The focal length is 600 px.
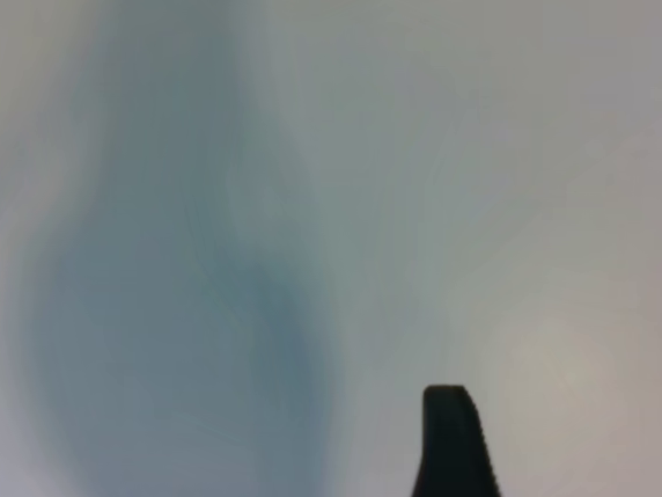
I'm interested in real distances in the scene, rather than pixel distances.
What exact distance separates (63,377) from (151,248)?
0.098 metres

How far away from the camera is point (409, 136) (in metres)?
0.263

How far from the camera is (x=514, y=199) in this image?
0.883 feet

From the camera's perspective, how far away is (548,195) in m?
0.267

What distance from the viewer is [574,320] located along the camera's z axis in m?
0.288

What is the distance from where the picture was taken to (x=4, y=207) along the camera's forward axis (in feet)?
0.980

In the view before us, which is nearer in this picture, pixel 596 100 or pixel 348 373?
pixel 596 100

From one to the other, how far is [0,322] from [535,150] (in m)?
0.287

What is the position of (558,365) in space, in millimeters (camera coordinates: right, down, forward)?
(111, 57, 298)

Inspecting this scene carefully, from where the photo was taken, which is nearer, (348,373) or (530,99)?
(530,99)

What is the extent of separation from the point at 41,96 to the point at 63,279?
9.3 centimetres

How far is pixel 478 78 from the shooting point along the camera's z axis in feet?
0.823

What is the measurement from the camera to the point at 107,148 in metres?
0.281

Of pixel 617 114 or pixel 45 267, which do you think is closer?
pixel 617 114

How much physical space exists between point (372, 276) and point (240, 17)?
0.433ft

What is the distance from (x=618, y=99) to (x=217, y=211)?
184 mm

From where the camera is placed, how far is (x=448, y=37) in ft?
0.806

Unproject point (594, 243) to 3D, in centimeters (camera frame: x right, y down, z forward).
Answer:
(11.9, -0.2, 27.3)

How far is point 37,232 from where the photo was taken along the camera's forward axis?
0.990 feet

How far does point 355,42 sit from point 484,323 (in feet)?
0.479

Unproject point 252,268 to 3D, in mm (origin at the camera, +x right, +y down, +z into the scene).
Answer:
(-39, 10, 297)
